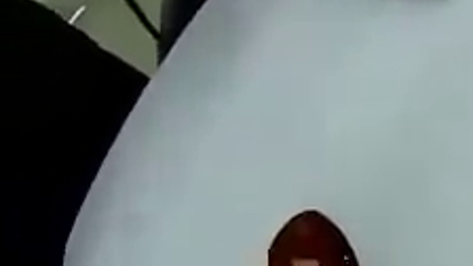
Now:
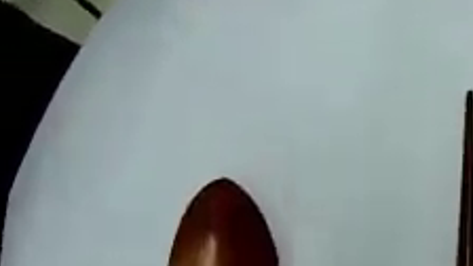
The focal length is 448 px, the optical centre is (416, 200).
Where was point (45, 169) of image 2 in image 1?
[111, 199]
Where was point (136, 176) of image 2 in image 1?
[210, 208]
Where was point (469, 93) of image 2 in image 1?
out of view
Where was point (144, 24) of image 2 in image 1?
[209, 67]
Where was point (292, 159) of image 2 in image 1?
[365, 195]
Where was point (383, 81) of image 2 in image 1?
[444, 126]
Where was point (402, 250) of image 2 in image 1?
out of view
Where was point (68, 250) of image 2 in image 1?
out of view
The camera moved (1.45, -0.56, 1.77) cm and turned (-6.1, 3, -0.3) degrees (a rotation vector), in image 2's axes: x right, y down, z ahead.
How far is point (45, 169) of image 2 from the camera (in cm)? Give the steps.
In image 1: (111, 199)
Lens distortion: too large to triangulate
Depth ≈ 15.2 cm
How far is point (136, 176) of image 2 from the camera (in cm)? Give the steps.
In image 1: (210, 208)
Lens distortion: too large to triangulate
Depth ≈ 14.9 cm
